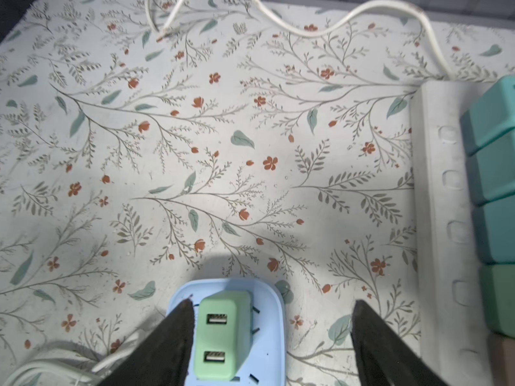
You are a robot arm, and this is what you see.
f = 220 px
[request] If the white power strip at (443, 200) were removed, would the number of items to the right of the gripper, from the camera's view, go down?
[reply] Yes
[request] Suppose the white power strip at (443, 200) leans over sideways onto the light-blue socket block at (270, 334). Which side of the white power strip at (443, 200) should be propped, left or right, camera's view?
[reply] Left
